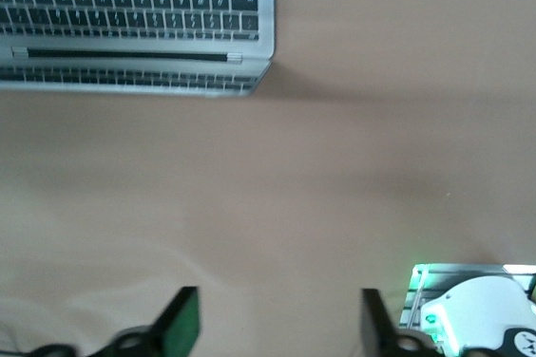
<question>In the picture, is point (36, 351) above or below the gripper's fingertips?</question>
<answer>below</answer>
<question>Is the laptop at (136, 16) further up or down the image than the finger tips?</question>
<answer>up</answer>
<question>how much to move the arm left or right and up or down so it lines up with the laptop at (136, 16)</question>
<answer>left 0.155 m, then up 0.187 m</answer>
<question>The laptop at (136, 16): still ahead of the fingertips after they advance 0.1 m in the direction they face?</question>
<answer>yes</answer>
